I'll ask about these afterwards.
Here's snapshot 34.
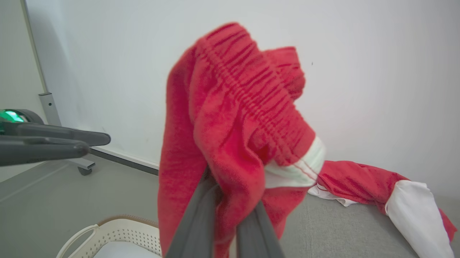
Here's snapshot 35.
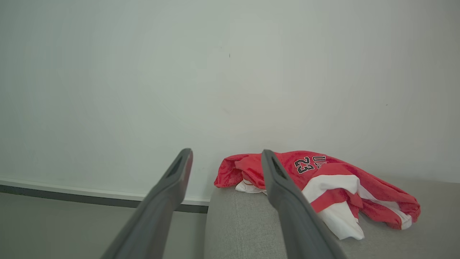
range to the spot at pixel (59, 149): 0.56 m.
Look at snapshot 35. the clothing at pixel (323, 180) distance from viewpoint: 0.28 m.
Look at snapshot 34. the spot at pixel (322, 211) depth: 0.34 m.
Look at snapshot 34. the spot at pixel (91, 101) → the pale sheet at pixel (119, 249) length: 0.71 m.
